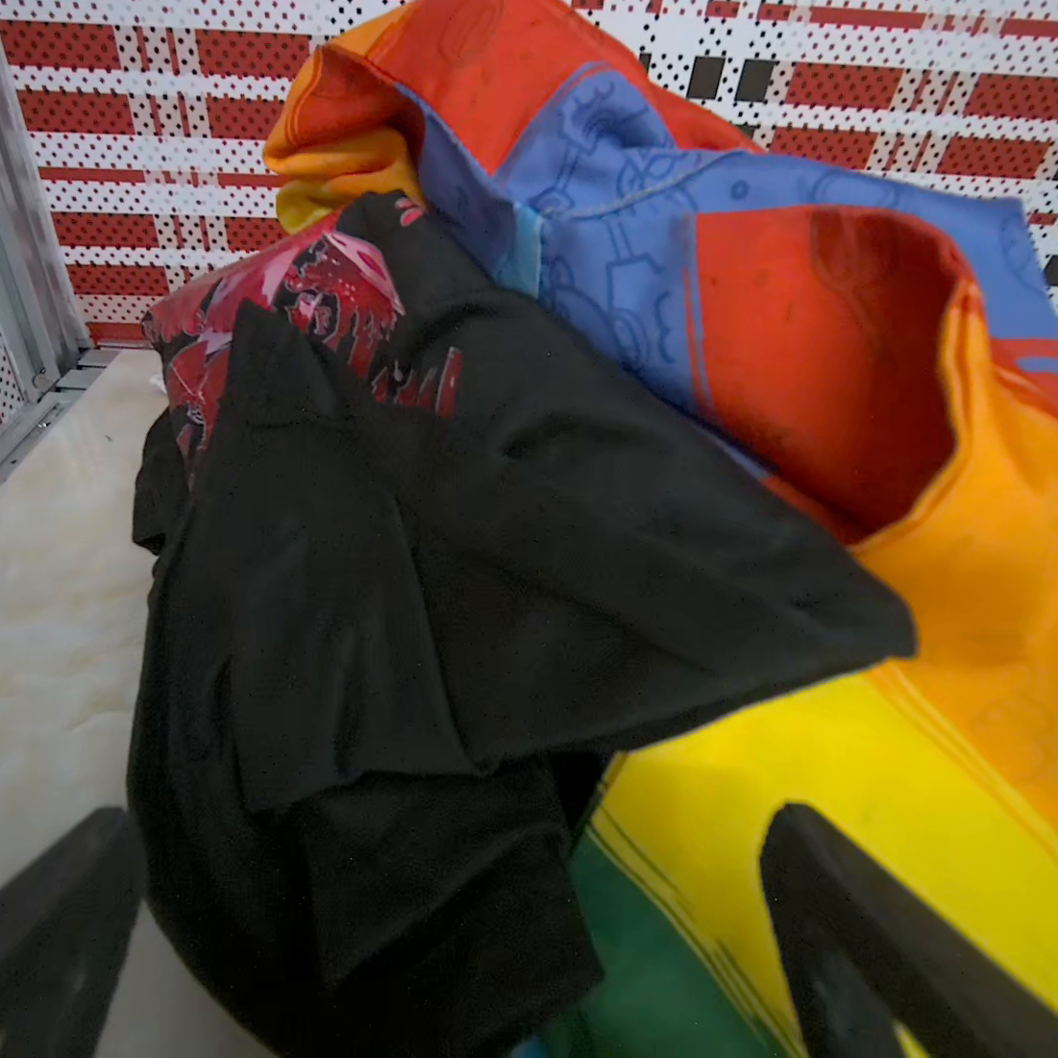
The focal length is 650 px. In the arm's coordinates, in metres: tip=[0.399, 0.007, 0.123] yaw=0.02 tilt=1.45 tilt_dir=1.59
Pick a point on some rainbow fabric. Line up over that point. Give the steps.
Rainbow fabric: at (1012, 652)
Spot straight below the gripper: (440, 1023)
Gap right in the picture ≈ 0.100 m
Gap up in the picture ≈ 0.027 m
Picture right, in the arm's axes = (cos(yaw), sin(yaw)) = (cos(0.02), sin(0.02)) = (1.000, 0.020)
Picture up, in the arm's axes = (-sin(yaw), cos(yaw)) = (-0.020, 1.000)
Move = gap right × picture right + gap up × picture up = 0.100 × (1.000, 0.020) + 0.027 × (-0.020, 1.000) = (0.099, 0.029) m
Goal = tip + move = (0.399, 0.007) + (0.099, 0.029) = (0.498, 0.036) m
Length of the move = √(0.099² + 0.029²) = 0.103 m
Lined up already (within 0.02 m)? 0.103 ≥ 0.02, so no
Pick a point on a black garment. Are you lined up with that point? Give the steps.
Black garment: at (414, 554)
Spot straight below the gripper: (440, 1023)
Gap right in the picture ≈ -0.007 m
Gap up in the picture ≈ 0.071 m
Picture right, in the arm's axes = (cos(yaw), sin(yaw)) = (cos(0.02), sin(0.02)) = (1.000, 0.020)
Picture up, in the arm's axes = (-sin(yaw), cos(yaw)) = (-0.020, 1.000)
Move = gap right × picture right + gap up × picture up = -0.007 × (1.000, 0.020) + 0.071 × (-0.020, 1.000) = (-0.008, 0.071) m
Goal = tip + move = (0.399, 0.007) + (-0.008, 0.071) = (0.391, 0.078) m
Length of the move = √((-0.008)² + 0.071²) = 0.071 m
Lined up (within 0.02 m)? 0.071 ≥ 0.02, so no
